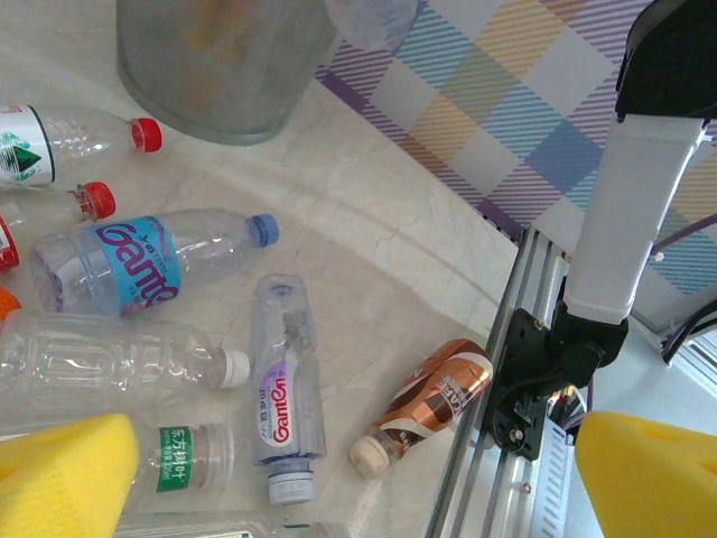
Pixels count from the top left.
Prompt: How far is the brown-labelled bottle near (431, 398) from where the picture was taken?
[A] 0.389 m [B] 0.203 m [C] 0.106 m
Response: A

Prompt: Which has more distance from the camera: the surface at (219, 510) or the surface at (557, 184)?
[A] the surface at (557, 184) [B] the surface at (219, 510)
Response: A

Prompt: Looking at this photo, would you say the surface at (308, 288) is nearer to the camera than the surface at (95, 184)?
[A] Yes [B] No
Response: B

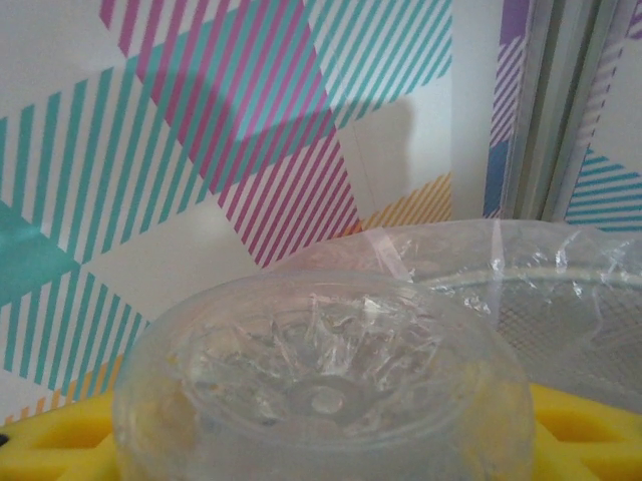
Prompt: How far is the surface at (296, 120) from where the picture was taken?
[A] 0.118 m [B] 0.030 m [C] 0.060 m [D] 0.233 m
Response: D

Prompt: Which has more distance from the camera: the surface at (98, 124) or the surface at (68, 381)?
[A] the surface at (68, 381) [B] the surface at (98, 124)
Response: A

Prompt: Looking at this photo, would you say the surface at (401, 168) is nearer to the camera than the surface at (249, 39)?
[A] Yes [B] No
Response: B

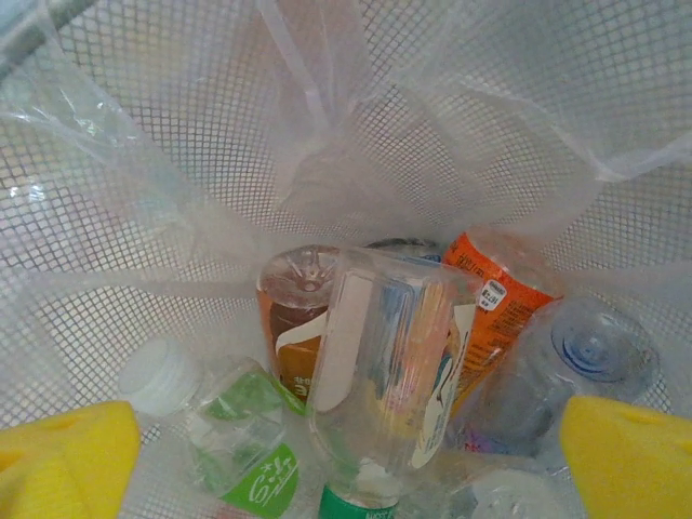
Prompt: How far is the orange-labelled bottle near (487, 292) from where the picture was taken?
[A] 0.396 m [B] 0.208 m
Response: B

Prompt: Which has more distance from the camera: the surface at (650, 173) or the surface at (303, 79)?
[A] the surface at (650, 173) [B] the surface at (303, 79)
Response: B

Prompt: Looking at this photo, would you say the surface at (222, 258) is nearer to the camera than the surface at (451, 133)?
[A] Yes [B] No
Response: B

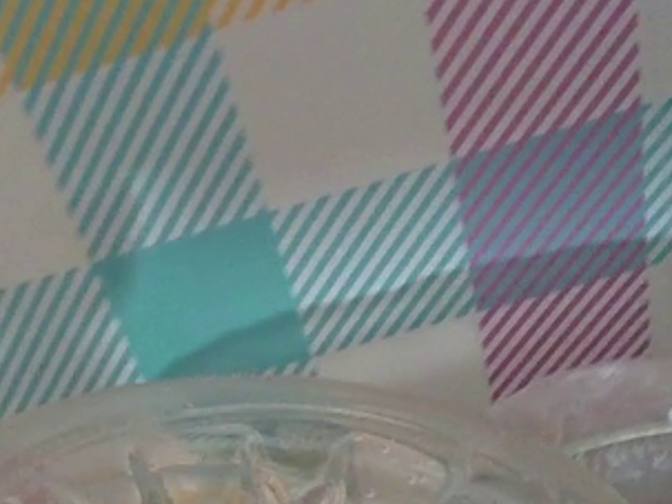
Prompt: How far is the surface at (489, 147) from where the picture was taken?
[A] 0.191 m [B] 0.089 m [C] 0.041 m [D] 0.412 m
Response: D

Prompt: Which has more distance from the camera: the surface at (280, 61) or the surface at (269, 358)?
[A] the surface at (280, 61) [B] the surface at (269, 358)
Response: B

